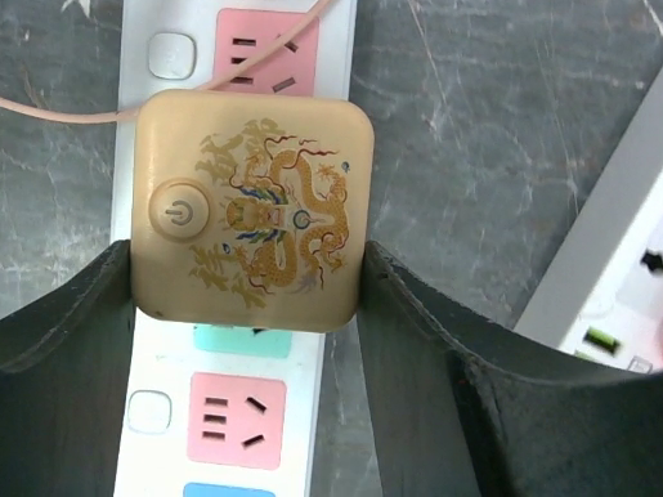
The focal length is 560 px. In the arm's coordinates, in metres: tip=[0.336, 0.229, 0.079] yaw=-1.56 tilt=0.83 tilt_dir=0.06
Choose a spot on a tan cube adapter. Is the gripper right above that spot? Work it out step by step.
Tan cube adapter: pixel (251, 184)
Going straight down, the gripper lands at: (248, 252)
Offset right in the image ≈ 0.001 m
Offset up in the image ≈ 0.019 m
Image right, in the arm's axes = (cos(yaw), sin(yaw)) = (cos(-1.56), sin(-1.56)) = (0.011, -1.000)
Image up, in the arm's axes = (-sin(yaw), cos(yaw)) = (1.000, 0.011)
Move = offset right × image right + offset up × image up = 0.001 × (0.011, -1.000) + 0.019 × (1.000, 0.011) = (0.019, -0.001) m
Goal = tip + move = (0.336, 0.229) + (0.019, -0.001) = (0.355, 0.228) m
Distance to move = √(0.019² + (-0.001)²) = 0.019 m
Lined up (within 0.02 m)? 0.019 < 0.02, so yes
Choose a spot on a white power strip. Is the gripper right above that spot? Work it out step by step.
White power strip: pixel (175, 4)
Going straight down, the gripper lands at: (248, 252)
Offset right in the image ≈ -0.027 m
Offset up in the image ≈ 0.075 m
Image right, in the arm's axes = (cos(yaw), sin(yaw)) = (cos(-1.56), sin(-1.56)) = (0.011, -1.000)
Image up, in the arm's axes = (-sin(yaw), cos(yaw)) = (1.000, 0.011)
Move = offset right × image right + offset up × image up = -0.027 × (0.011, -1.000) + 0.075 × (1.000, 0.011) = (0.075, 0.028) m
Goal = tip + move = (0.336, 0.229) + (0.075, 0.028) = (0.411, 0.257) m
Distance to move = √(0.075² + 0.028²) = 0.080 m
Lined up (within 0.02 m)? 0.080 ≥ 0.02, so no
